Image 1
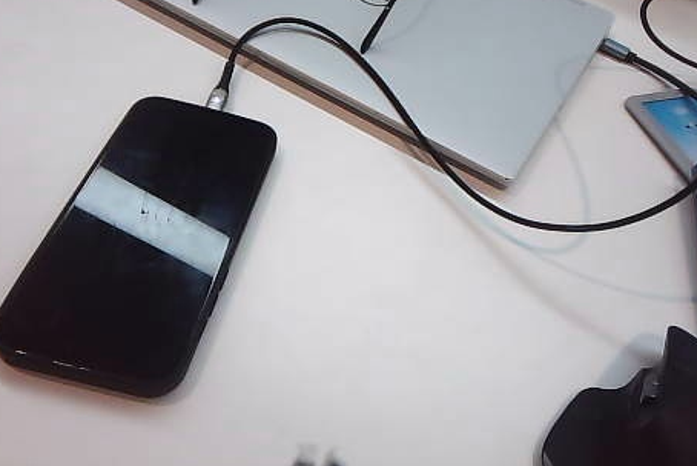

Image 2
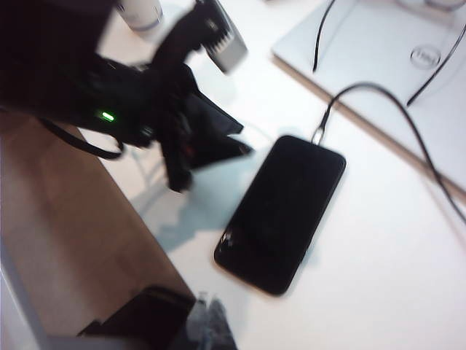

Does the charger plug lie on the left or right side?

right

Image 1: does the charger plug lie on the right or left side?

left

